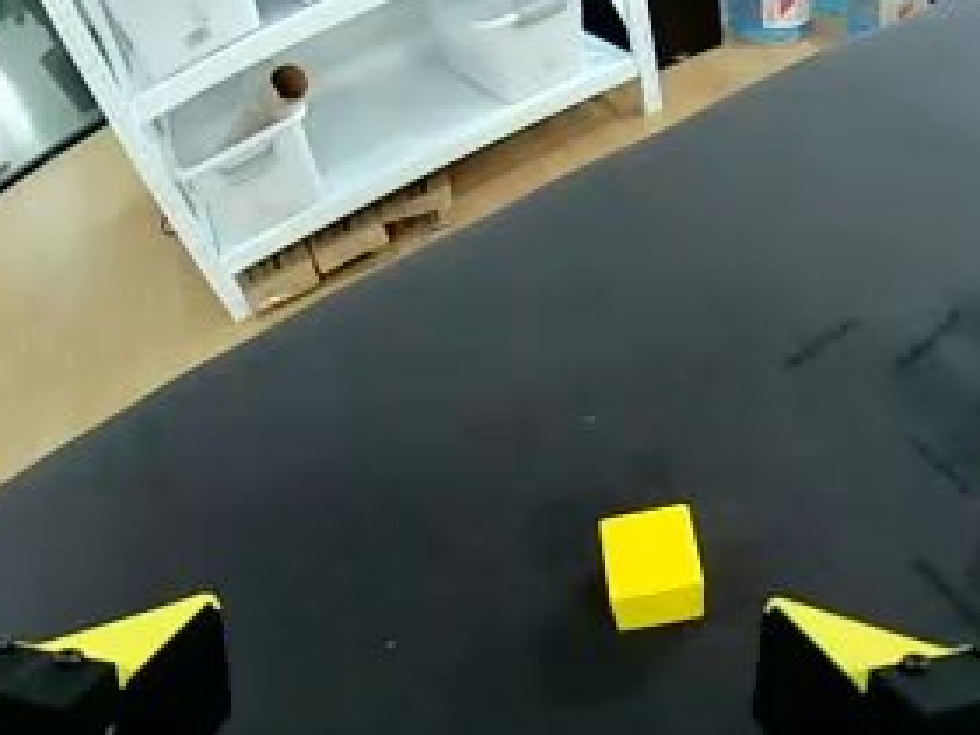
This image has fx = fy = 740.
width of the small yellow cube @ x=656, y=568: 3.0cm
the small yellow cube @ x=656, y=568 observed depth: 21.9cm
